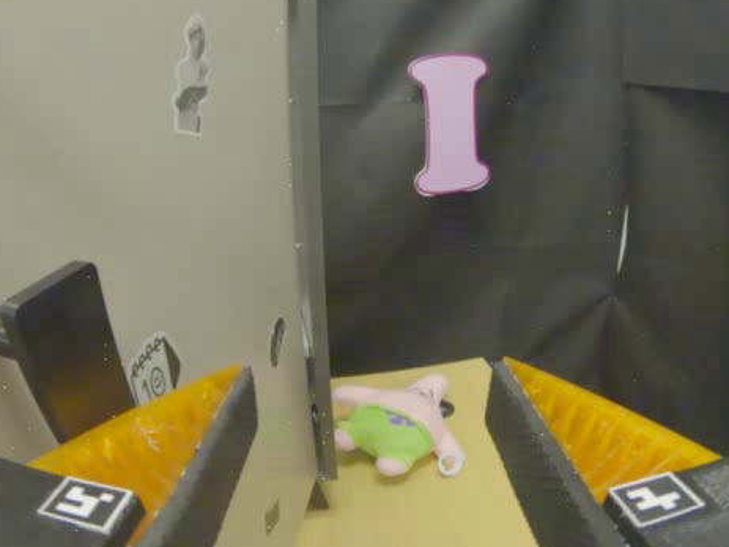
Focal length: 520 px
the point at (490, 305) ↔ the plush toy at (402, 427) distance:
529 millimetres
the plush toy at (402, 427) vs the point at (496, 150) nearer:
the plush toy at (402, 427)
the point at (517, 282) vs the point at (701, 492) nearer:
the point at (701, 492)
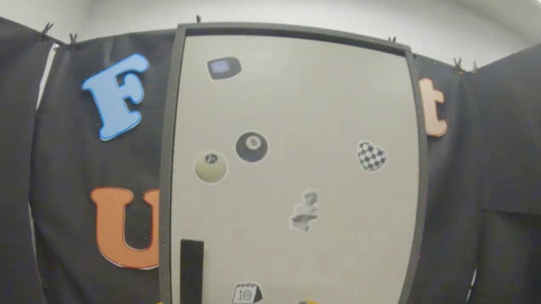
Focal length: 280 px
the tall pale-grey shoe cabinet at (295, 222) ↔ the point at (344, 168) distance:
104 millimetres
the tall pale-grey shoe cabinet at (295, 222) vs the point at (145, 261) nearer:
the tall pale-grey shoe cabinet at (295, 222)
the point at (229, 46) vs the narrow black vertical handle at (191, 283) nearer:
the narrow black vertical handle at (191, 283)
